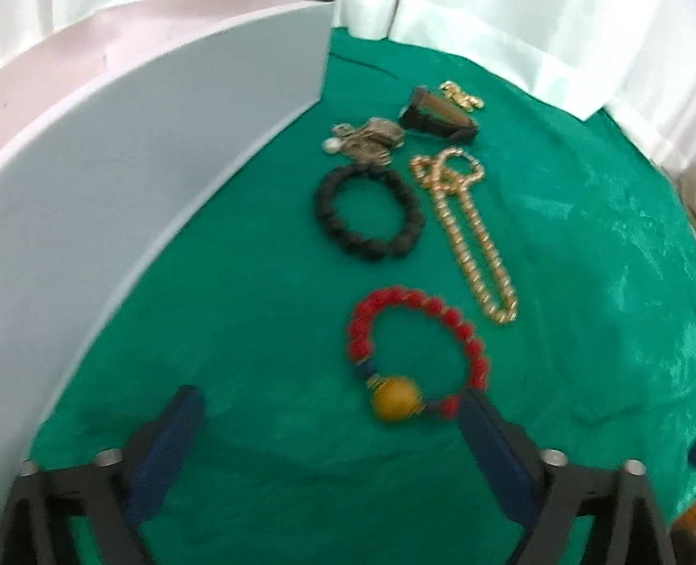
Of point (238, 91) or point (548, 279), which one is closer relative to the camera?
point (238, 91)

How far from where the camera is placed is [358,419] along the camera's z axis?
0.13m

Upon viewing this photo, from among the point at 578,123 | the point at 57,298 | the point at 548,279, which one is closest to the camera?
the point at 57,298

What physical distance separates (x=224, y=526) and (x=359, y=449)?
0.07 m

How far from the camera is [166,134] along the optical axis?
0.377 ft

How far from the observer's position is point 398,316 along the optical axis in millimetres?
160

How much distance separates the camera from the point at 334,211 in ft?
0.59

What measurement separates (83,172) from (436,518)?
7.69 inches

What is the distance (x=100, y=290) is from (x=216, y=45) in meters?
0.12

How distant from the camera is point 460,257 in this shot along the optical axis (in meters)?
0.18

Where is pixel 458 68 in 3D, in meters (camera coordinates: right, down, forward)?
(0.170, -0.325, 0.393)

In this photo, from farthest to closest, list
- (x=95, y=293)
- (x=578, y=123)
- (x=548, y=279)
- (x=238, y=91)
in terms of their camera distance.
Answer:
(x=578, y=123), (x=548, y=279), (x=238, y=91), (x=95, y=293)

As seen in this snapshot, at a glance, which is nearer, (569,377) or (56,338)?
(56,338)

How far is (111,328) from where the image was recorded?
0.417ft

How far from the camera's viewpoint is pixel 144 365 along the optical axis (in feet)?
0.41

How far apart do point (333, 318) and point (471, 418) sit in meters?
0.08

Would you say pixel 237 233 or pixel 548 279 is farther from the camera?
pixel 548 279

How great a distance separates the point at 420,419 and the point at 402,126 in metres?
0.23

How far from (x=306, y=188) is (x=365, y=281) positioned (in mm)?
75

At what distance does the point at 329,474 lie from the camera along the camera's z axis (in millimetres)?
115

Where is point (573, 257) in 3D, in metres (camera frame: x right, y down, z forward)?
(0.182, -0.023, 0.216)

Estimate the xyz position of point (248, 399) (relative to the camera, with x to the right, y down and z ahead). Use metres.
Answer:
(-0.041, 0.049, 0.126)

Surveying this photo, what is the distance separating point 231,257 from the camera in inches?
6.35
